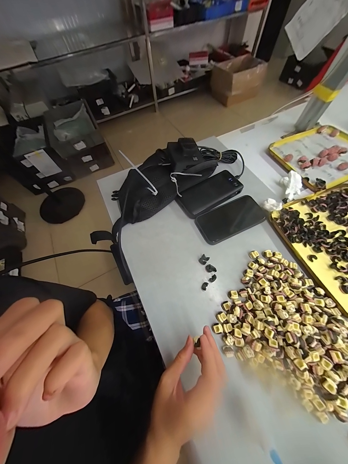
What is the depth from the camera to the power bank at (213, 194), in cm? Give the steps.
Edges: (181, 209), (236, 178)
True size across the line of sight ≈ 16.0 cm
Size in the image = √((236 − 181)² + (209 − 178)²) = 63 px
Focal length ≈ 150 px
Distance = focal length × true size ÷ size in the image = 150 × 16.0 ÷ 63 = 38.1 cm
